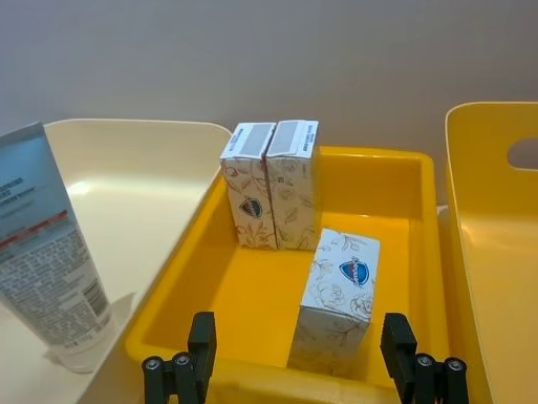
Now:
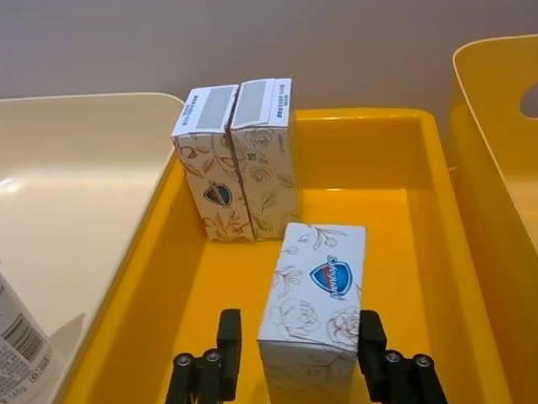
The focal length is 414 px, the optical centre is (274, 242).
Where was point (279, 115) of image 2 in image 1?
[305, 149]
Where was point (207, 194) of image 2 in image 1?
[242, 206]
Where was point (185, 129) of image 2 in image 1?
[230, 154]
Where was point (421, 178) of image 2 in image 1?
[417, 209]
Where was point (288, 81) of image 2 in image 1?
[316, 123]
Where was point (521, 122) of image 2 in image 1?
[507, 170]
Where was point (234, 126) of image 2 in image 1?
[269, 154]
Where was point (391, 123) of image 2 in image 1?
[397, 163]
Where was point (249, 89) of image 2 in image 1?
[283, 127]
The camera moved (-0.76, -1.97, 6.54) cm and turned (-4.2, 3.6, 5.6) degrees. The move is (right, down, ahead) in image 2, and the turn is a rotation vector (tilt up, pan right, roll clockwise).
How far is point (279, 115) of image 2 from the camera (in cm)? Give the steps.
In image 1: (305, 149)
Lens distortion: small
With the camera's turn undone = (305, 149) rotated by (4.2, -3.6, -5.6) degrees = (268, 115)
Parallax in x = 268 − 279 = -11 px
Pixels from centre = 268 − 274 = -6 px
Depth = (focal length × move right − pixels from centre × move ahead) / parallax = (414 × (-0.76) − (-6) × 6.54) / (-11) = (-314.64 − (-39.24)) / (-11) = -275.4 / (-11) = 25.0 cm
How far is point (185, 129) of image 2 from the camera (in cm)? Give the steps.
In image 1: (230, 154)
Lens distortion: small
With the camera's turn undone = (230, 154) rotated by (4.2, -3.6, -5.6) degrees = (192, 127)
Parallax in x = 192 − 185 = 7 px, too small to triangulate
Estimated depth ≈ 25.2 cm
